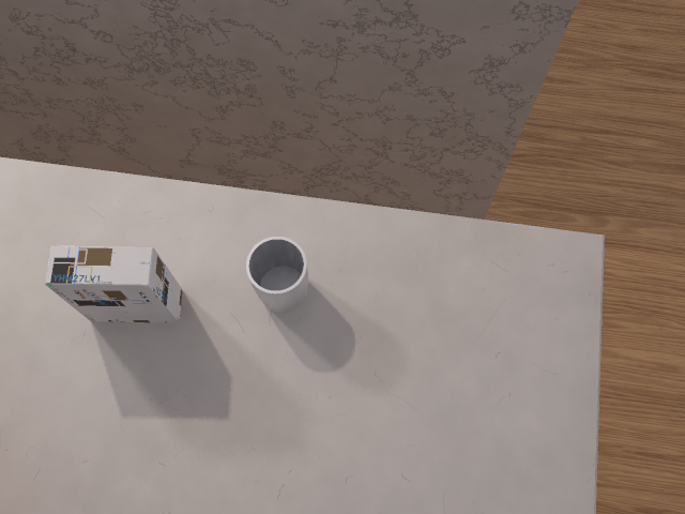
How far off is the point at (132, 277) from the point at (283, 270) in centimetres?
About 13.0 cm

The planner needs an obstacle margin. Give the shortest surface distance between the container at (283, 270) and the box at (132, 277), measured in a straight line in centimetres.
About 5.7 cm

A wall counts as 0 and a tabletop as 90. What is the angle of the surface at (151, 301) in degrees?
About 0°

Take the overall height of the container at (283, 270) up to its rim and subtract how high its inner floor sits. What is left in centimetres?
About 5.2 cm

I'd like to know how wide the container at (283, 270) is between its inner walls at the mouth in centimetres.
About 3.8 cm

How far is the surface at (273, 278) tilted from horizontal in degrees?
About 0°

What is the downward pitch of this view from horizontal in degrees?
About 70°

